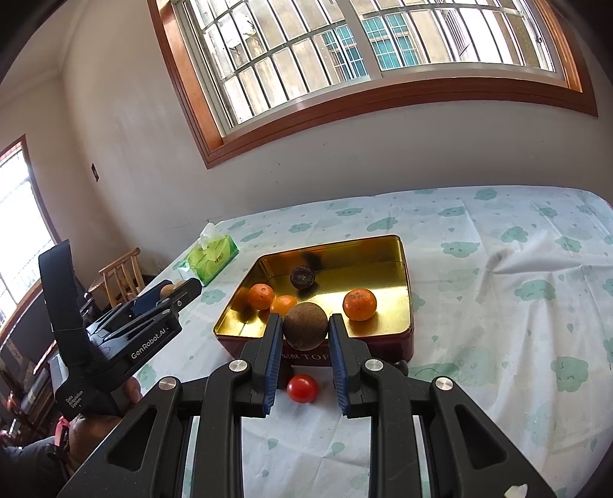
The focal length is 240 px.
1. If this scene were split into depth-ordered layers for compositing, would the layer for the red tomato at column 303, row 389 sit below the layer for the dark wrinkled fruit at column 301, row 277?
No
2. If this image were a map with north pointing up, which of the red tomato at column 303, row 389 or the green tissue pack at column 213, row 249 would lie further north?
The green tissue pack
3. In a re-render with exponential distance fog, which would show stronger contrast, the dark wrinkled fruit at column 301, row 277 or the red tomato at column 303, row 389?
The red tomato
4. Printing this photo line by line beginning at the top, would the red tomato at column 303, row 389 start printing earlier than the dark wrinkled fruit at column 301, row 277?
No
